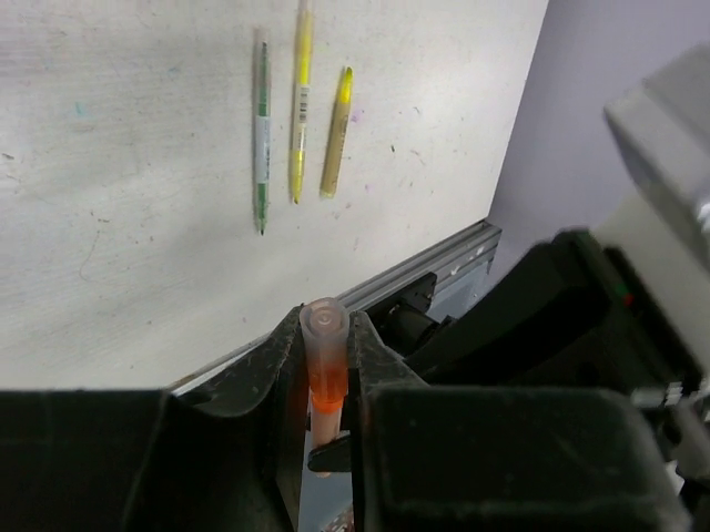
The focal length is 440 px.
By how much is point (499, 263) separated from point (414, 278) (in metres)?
0.265

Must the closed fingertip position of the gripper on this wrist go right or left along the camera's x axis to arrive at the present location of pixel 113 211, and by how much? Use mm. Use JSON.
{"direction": "left", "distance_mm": 133}

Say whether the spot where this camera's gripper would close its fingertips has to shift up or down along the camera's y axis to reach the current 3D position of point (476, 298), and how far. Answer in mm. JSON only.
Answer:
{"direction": "down", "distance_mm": 37}

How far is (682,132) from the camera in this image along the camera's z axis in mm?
94

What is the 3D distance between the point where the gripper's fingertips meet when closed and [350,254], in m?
0.309

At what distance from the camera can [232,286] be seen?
35.4 cm

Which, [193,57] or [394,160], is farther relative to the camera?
[394,160]

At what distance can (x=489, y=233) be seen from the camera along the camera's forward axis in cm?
72.8

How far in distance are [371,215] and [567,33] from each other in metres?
0.379

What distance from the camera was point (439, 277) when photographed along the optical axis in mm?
656

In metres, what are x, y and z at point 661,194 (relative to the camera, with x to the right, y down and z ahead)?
(0.082, -0.020, 0.111)

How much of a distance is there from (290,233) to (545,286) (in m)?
0.267

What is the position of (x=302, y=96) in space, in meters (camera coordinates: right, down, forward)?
(-0.032, -0.125, 0.312)

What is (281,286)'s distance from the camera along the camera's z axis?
400mm

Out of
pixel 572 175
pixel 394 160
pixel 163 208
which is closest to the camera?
pixel 163 208

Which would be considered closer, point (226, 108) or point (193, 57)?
point (193, 57)

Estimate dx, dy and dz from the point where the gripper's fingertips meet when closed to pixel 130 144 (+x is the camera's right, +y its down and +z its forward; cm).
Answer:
(-11.8, -8.9, 9.7)

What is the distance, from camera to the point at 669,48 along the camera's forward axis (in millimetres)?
503

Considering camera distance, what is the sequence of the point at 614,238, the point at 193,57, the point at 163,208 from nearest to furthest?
the point at 614,238 → the point at 193,57 → the point at 163,208

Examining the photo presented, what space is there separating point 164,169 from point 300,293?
190mm

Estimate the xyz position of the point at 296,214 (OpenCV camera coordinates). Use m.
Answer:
(-0.043, -0.048, 0.371)

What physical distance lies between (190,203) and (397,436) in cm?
28.7

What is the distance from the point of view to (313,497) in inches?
27.12

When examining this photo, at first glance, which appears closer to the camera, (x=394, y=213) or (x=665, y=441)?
(x=665, y=441)

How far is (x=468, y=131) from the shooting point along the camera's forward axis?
0.524 metres

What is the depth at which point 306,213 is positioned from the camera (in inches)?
14.98

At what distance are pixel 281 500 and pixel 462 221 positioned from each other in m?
0.582
